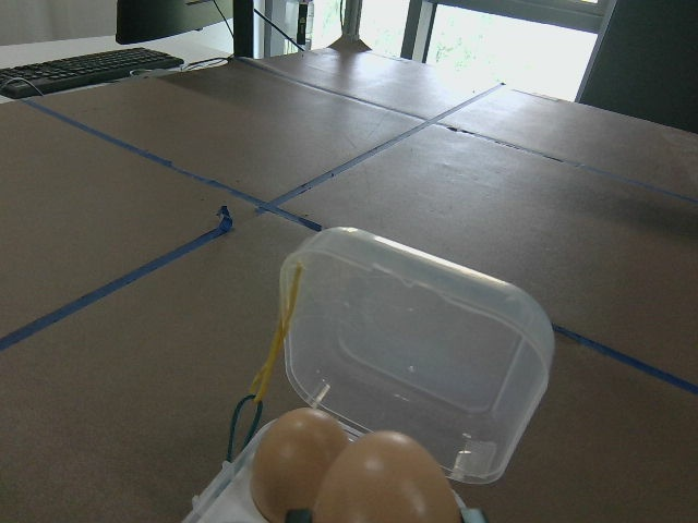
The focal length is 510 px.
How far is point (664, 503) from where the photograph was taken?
0.885 ft

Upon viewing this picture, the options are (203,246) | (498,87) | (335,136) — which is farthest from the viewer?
(498,87)

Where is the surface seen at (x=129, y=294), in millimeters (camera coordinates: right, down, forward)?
(-156, 21, 359)

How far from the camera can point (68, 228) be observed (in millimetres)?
421

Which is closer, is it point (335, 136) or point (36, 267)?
point (36, 267)

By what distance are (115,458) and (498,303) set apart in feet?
0.679

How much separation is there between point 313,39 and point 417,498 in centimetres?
135.0

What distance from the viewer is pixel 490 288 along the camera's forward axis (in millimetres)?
165

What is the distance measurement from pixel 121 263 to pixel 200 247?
6.1 cm

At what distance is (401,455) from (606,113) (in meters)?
1.031

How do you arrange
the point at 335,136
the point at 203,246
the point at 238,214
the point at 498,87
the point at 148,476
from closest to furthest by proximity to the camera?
the point at 148,476 → the point at 203,246 → the point at 238,214 → the point at 335,136 → the point at 498,87

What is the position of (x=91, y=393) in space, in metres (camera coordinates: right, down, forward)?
(-0.145, 0.073, 0.285)

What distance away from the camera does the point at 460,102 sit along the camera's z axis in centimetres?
92.1

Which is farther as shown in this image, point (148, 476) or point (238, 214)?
point (238, 214)

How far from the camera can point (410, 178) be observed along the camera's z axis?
1.976 ft

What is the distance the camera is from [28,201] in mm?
448

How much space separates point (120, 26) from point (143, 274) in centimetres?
58.6

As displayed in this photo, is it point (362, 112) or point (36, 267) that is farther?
point (362, 112)

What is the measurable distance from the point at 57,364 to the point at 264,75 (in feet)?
2.393

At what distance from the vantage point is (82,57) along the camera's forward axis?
45.26 inches

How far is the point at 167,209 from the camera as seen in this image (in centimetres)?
46.6

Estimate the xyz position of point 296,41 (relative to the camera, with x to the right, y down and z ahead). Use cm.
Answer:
(-12.9, -54.0, 122.9)

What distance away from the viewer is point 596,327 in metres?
0.398
